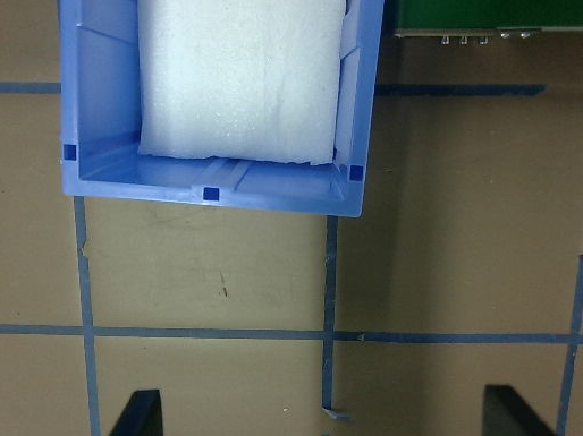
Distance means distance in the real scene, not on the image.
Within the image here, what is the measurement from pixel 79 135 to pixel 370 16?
0.204 metres

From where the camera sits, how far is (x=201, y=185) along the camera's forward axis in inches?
14.34

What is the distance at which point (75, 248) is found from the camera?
502 mm

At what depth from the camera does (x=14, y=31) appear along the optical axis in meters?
0.455

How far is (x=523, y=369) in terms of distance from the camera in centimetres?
53.1

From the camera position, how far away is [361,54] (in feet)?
1.091

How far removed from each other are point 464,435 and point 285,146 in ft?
1.160

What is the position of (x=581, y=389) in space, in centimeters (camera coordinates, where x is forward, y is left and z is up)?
(53.6, -29.1, -17.2)

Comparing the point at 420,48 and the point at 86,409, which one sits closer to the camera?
the point at 420,48

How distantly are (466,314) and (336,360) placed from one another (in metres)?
0.135

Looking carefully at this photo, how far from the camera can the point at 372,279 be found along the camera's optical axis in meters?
0.509

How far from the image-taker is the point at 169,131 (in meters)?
0.444

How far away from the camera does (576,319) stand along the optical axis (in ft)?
1.702

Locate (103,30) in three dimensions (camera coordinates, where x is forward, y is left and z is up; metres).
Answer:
(0.366, 0.132, 0.133)

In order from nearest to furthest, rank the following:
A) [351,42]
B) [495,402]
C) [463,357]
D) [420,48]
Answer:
[495,402]
[351,42]
[420,48]
[463,357]

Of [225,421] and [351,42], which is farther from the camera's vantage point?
[225,421]

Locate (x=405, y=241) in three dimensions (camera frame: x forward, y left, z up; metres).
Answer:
(0.501, -0.108, -0.022)

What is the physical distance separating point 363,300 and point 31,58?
1.244 feet

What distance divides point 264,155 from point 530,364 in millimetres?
336

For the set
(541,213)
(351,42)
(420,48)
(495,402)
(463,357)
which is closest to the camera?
(495,402)

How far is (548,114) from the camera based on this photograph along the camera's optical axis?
473 millimetres

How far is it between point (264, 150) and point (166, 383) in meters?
0.265

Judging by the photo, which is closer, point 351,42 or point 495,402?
point 495,402
